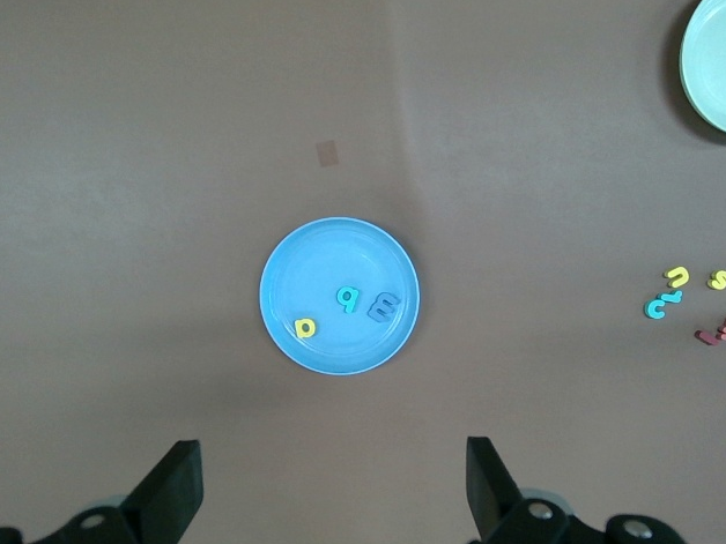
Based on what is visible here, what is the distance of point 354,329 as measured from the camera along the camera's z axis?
0.575 metres

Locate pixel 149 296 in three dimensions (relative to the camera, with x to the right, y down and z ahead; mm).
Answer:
(-276, 31, 578)

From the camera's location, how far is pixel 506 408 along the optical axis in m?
0.589

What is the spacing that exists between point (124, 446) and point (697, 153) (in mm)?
835

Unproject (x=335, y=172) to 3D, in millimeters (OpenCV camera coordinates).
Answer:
(-34, -124, 561)

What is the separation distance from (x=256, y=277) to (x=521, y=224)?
345mm

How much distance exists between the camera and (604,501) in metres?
0.600

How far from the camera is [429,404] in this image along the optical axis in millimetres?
590

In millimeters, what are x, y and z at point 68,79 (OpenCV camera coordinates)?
(-362, -238, 551)

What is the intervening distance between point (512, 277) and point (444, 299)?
91 mm

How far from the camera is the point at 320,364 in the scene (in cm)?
56.9

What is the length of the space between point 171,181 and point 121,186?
0.210 ft

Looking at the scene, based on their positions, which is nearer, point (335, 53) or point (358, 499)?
point (335, 53)

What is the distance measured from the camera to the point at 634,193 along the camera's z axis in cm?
56.0

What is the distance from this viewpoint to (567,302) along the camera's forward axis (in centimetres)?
57.5

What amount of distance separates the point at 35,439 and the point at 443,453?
55.1 cm

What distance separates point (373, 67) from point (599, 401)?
519 mm

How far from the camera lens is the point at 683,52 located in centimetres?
51.8

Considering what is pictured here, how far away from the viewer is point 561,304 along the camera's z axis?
0.575 meters

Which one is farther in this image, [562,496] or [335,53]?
[562,496]

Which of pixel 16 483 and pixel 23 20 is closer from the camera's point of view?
pixel 23 20
